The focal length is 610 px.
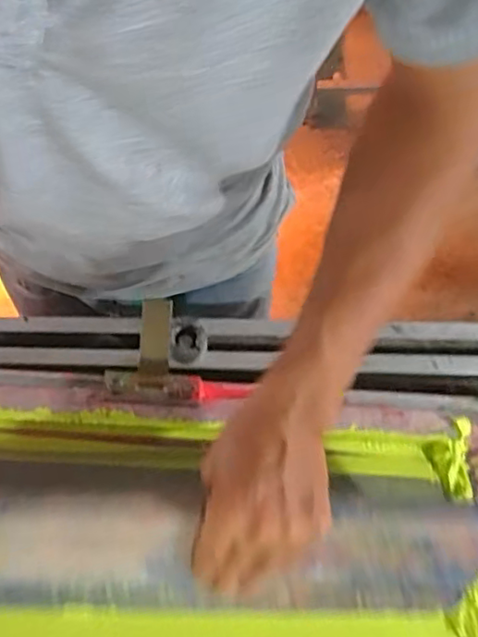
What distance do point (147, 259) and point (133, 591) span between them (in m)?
0.271

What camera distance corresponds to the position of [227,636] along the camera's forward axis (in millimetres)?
504

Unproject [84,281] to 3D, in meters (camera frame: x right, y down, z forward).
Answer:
(-0.159, -0.039, 0.606)

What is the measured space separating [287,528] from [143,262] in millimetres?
268

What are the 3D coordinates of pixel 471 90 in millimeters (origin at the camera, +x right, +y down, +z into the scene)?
(133, -132, 354)

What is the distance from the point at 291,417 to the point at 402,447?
183 millimetres

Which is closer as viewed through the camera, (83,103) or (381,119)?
(83,103)

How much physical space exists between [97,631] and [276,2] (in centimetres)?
47.3

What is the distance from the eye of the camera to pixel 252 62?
0.916 feet

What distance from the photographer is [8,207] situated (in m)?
0.430

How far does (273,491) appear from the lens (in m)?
0.406

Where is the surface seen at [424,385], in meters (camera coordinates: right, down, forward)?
(0.171, 0.061, 0.593)

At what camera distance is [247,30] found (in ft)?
0.842

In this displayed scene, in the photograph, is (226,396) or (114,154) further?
(226,396)

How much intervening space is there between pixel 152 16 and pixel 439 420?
43.5 cm

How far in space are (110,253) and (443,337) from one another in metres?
0.328

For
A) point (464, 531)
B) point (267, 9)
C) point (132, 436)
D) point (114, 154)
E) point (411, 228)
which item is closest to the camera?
point (267, 9)

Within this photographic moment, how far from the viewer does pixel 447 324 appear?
1.986 ft

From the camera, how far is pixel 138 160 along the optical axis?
0.363 m

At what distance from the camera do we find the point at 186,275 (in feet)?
1.991

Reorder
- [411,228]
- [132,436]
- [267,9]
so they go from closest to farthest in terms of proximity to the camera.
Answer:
1. [267,9]
2. [411,228]
3. [132,436]

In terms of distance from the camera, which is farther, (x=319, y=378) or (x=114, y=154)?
(x=319, y=378)

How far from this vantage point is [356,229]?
1.352 feet
